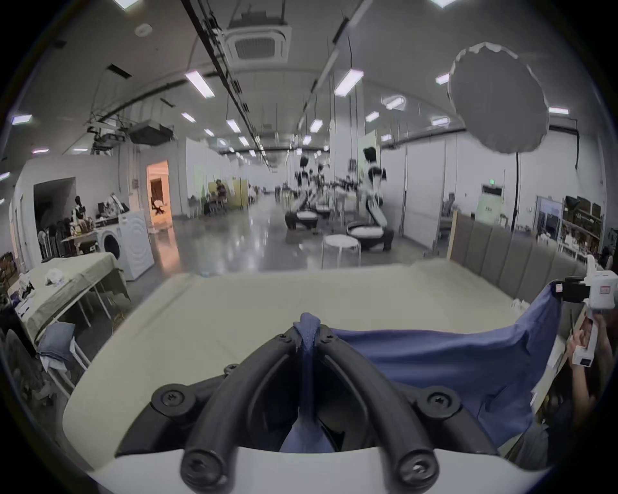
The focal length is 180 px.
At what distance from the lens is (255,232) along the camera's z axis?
13.035ft

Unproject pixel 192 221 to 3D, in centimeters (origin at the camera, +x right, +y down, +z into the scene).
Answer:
(-401.4, -89.9, 547.2)

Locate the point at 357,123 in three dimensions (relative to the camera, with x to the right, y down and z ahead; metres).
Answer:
(1.665, -4.329, 5.274)

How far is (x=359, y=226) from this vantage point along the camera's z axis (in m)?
2.789

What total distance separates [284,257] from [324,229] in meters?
1.817

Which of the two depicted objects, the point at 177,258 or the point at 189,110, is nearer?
the point at 177,258

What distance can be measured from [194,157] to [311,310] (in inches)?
312.87

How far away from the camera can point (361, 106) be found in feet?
16.505

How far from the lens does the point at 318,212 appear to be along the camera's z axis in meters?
4.967

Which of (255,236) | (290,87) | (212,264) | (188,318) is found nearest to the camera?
(188,318)

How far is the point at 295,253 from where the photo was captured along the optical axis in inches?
107.26

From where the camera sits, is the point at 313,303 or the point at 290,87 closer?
the point at 313,303

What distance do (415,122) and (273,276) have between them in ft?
34.115

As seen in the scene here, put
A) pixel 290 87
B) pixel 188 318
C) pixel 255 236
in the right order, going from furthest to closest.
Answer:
pixel 290 87, pixel 255 236, pixel 188 318

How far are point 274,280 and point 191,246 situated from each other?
297.9 centimetres

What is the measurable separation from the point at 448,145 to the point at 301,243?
8.643 metres

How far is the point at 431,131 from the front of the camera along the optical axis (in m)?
6.390

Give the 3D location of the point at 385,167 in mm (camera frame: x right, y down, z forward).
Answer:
(1776, -1882, 3786)

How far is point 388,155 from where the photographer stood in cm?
359.0

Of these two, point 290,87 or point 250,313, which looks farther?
point 290,87

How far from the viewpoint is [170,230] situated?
4338 millimetres

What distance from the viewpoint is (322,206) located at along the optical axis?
5.393 meters

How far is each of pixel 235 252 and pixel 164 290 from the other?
2.057 m
